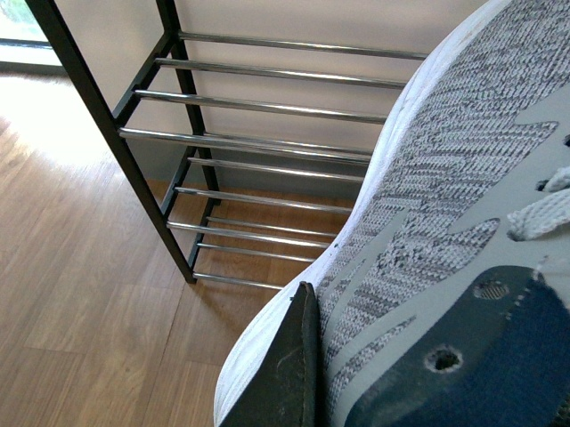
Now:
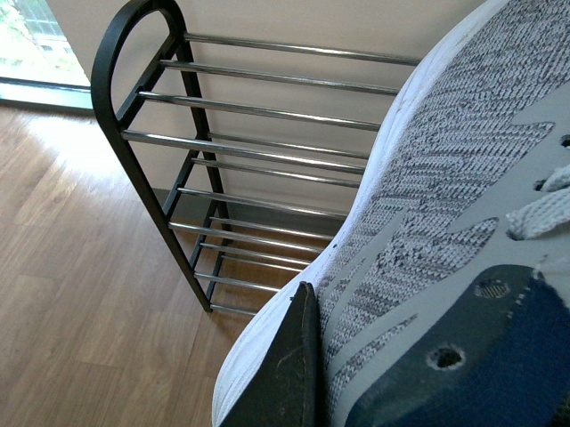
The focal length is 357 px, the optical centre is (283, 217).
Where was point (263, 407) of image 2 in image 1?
on the gripper
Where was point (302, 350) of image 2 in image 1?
on the gripper
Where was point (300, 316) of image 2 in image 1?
on the gripper
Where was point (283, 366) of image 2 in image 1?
on the gripper
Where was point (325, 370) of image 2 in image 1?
on the gripper
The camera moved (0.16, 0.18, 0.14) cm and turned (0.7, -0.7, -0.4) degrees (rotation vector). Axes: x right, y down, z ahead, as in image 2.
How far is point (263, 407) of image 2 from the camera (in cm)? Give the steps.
In image 1: it moves with the camera, so can't triangulate
Estimated depth ~ 5.8 cm
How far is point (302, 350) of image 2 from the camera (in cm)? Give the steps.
In image 1: it moves with the camera, so can't triangulate
Estimated depth ~ 7.1 cm
